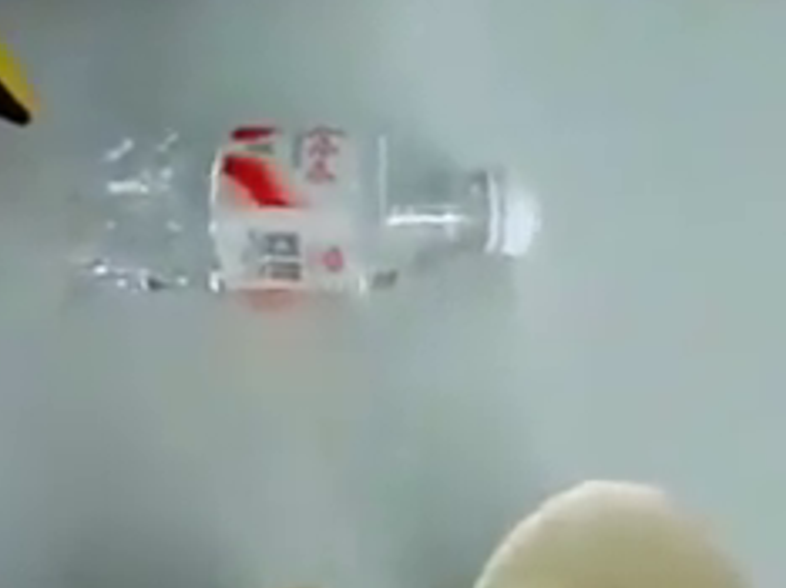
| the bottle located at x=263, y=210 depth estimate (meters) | 0.231 |
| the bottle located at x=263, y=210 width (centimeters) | 5.8 |
